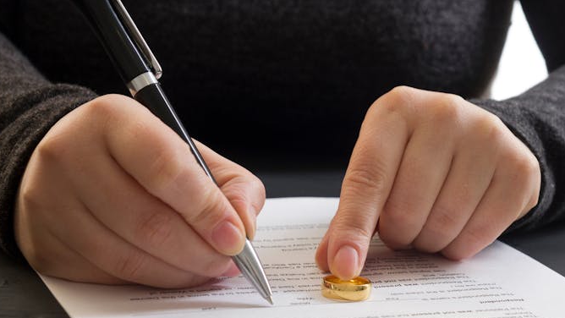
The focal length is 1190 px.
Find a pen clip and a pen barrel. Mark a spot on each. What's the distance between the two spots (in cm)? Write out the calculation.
Pen clip: at (133, 30), depth ≈ 47.0 cm
Pen barrel: at (168, 118), depth ≈ 45.3 cm
Gap in the image plane ≈ 4.0 cm
Depth gap = 47.0 − 45.3 = 1.7 cm
Straight-line distance = √(gap in the image plane² + depth gap²) = √(4.0² + 1.7²) = 4.3 cm
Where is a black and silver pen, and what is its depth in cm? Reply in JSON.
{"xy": [146, 84], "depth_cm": 45.7}
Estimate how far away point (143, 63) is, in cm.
46.3
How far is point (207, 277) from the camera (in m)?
0.441
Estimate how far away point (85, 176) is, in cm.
42.5
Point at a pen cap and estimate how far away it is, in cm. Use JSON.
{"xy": [107, 27], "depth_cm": 46.3}
